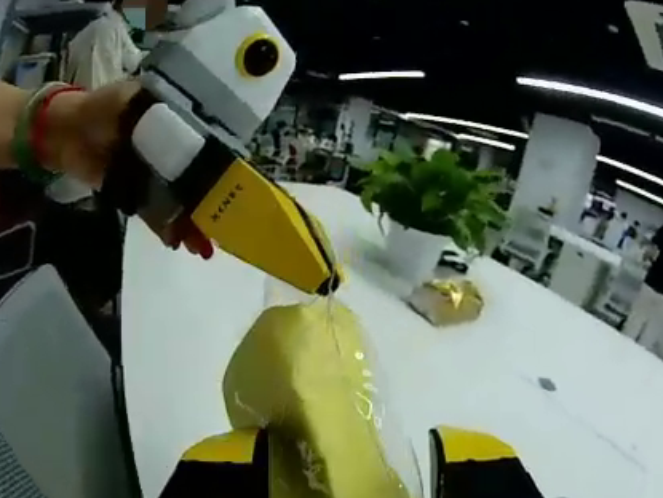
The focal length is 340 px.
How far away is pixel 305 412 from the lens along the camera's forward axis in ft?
0.285

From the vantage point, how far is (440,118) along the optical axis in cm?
546.0

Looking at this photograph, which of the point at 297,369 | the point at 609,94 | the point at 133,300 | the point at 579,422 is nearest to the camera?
the point at 297,369

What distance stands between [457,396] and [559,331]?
47.5 centimetres

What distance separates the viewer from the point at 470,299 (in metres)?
0.638

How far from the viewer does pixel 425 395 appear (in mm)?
418

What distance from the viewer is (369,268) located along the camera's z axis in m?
0.847

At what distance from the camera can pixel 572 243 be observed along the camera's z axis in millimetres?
2544

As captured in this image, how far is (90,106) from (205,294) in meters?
0.467

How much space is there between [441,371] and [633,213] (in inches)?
225.34

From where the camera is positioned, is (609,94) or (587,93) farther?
(587,93)

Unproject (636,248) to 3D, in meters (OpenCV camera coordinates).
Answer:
(4.618, -0.175, 3.580)

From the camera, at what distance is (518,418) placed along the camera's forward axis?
38.2cm

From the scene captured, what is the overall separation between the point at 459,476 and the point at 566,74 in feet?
15.476

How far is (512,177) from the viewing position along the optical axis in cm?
484.9

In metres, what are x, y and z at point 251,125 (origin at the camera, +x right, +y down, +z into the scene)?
(-0.048, -0.076, 0.191)

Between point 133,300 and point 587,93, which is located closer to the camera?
point 133,300
